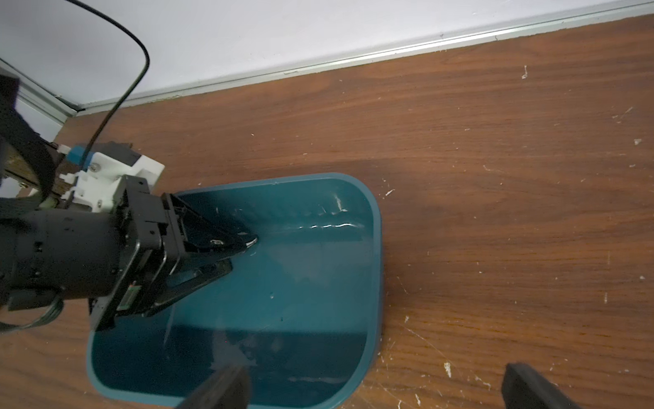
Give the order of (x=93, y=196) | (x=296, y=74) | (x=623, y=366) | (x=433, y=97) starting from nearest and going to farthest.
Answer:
(x=623, y=366)
(x=93, y=196)
(x=433, y=97)
(x=296, y=74)

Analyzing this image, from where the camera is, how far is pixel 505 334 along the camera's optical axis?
19.5 centimetres

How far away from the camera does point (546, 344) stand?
0.18 m

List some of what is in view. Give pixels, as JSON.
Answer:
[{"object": "storage box", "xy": [376, 251]}]

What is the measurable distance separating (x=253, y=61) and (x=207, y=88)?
0.11 meters

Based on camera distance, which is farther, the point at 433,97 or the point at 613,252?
the point at 433,97

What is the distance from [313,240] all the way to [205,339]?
14.0 cm

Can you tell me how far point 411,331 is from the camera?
221 millimetres

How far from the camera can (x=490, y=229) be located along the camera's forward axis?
23.6 cm

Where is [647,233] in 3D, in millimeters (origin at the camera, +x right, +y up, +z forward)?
(253, -21, 188)

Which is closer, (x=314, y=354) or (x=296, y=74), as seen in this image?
(x=314, y=354)

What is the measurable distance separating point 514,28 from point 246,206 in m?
0.39

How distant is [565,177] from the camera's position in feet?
0.76

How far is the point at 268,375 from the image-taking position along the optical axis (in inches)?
9.62

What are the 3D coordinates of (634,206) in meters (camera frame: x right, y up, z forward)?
(0.255, -0.001, 0.200)

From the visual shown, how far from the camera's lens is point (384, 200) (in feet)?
0.95

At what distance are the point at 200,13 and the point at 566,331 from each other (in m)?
0.55

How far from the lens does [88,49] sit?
53.9cm
